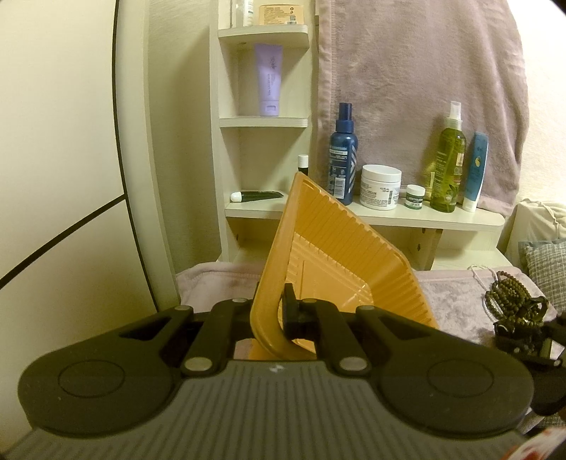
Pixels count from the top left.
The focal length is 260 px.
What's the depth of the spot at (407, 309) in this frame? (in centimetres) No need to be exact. 28 centimetres
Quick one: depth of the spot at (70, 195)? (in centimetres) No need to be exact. 31 centimetres
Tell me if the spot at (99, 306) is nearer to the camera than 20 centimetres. No
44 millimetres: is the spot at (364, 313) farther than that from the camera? Yes
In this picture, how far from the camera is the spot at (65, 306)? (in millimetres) 295 millimetres
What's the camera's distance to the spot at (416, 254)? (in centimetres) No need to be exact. 42 centimetres
